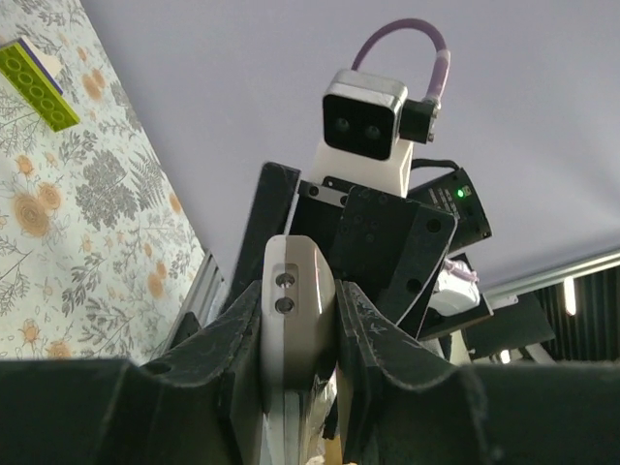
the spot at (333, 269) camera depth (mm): 240
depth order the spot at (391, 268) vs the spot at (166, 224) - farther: spot at (166, 224)
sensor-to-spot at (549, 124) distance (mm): 779
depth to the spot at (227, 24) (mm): 708
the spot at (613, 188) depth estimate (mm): 836
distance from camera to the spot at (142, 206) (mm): 646
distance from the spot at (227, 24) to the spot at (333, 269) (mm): 619
